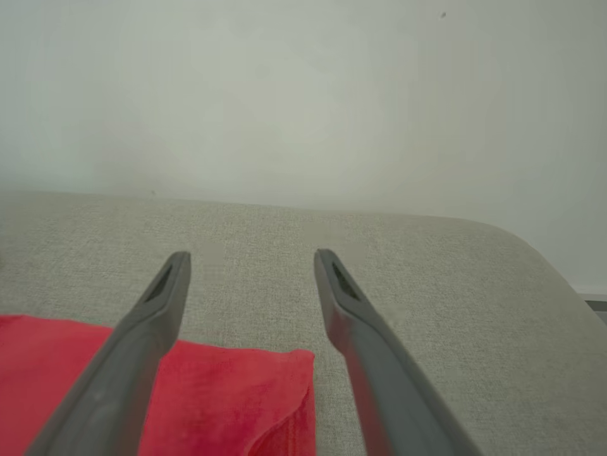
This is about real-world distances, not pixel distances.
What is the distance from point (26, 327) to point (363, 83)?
471 millimetres

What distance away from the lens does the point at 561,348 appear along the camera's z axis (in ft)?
0.96

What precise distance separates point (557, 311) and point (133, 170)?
592mm

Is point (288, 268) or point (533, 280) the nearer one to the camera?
point (288, 268)

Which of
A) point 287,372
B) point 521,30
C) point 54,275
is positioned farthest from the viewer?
point 521,30

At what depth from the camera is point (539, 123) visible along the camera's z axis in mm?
516

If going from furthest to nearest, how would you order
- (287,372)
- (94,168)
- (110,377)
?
(94,168), (287,372), (110,377)

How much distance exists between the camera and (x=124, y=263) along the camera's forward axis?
25.9 cm

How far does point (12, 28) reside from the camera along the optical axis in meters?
0.35

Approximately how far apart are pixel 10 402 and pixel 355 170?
50.0 centimetres

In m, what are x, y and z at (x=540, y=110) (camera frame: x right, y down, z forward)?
(0.357, -0.178, 0.504)

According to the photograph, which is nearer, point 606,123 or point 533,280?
point 533,280

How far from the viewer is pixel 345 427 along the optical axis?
0.20 metres

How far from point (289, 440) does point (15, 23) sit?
0.57 metres

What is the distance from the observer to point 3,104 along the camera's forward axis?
40.7 centimetres

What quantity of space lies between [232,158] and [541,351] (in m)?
0.44

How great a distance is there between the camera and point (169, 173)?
0.51 m

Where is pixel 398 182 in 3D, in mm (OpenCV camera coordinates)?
(160, -79, 558)

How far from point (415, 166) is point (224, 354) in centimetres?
45.1

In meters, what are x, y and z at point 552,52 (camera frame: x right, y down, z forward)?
(0.343, -0.242, 0.455)

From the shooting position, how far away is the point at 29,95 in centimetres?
40.5

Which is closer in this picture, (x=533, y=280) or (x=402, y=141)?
(x=533, y=280)

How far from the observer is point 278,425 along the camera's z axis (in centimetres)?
17.7
